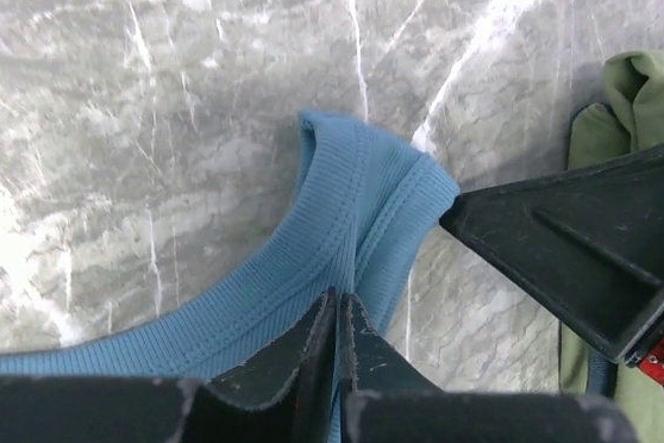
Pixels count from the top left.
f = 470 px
**Question:** Measuring x from the photo's centre, increasing to the left, is the fabric at (663, 94)'s horizontal error negative or positive?
**Answer:** negative

**Question:** In an unaltered print of this photo, which half, right or left, should you tell a friend to check for the part of the fabric at (663, 94)?
**Answer:** right

